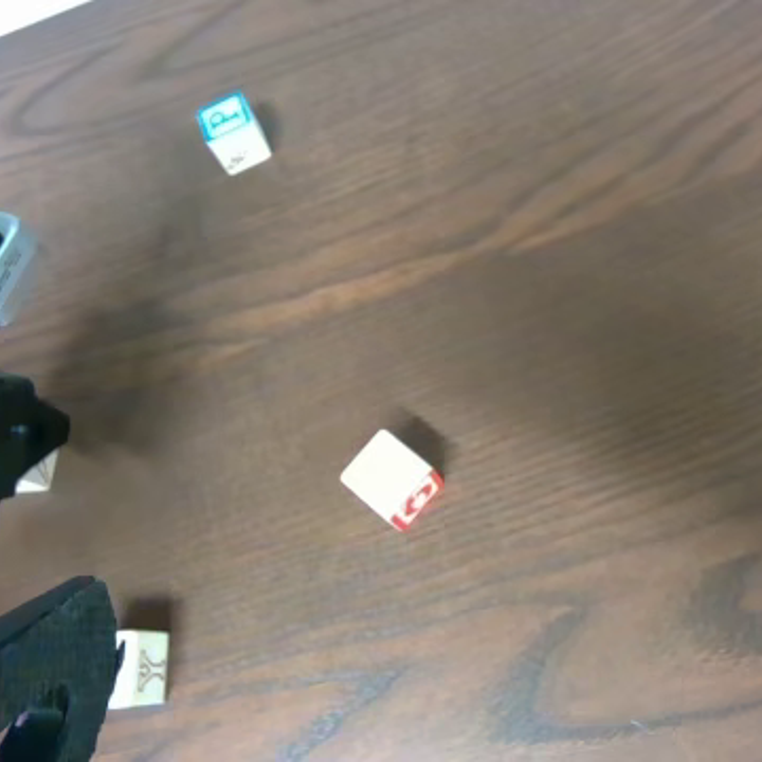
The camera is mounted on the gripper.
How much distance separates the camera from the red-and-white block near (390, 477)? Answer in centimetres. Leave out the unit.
30.0

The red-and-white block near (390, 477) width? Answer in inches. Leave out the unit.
1.5

